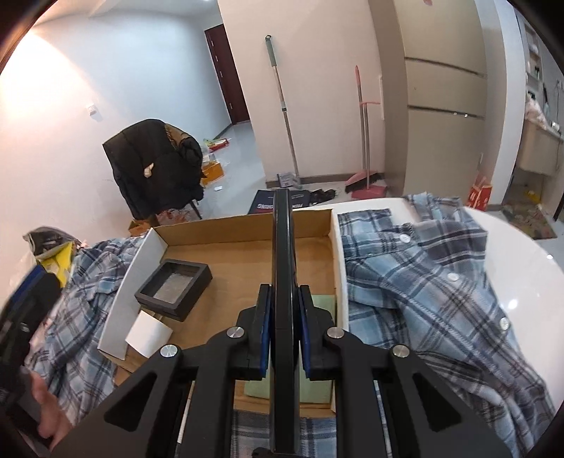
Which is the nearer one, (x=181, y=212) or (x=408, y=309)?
(x=408, y=309)

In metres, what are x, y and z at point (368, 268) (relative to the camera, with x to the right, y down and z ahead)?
(0.084, 0.032, 0.195)

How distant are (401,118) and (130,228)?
2.093 meters

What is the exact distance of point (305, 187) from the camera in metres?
1.640

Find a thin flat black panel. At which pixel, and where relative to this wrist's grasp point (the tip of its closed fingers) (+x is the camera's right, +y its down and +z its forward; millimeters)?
[282,254], offset (0, -27, -20)

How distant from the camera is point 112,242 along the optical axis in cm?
32.3

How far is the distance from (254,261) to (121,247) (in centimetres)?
26.1

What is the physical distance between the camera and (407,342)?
0.137 metres

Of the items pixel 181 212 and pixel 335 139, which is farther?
pixel 181 212

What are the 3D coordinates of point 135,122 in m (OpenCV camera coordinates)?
(-1.480, -1.150, 1.605)

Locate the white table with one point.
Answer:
(522, 268)

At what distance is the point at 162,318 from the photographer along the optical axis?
205 mm

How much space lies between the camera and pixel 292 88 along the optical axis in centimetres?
116.8

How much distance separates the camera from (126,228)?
1.604 m

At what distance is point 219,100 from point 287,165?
9.474 feet

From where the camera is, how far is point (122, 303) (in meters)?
0.191

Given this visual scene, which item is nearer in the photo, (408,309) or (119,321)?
(408,309)

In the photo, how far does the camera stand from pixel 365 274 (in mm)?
192

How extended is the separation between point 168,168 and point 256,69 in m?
0.857
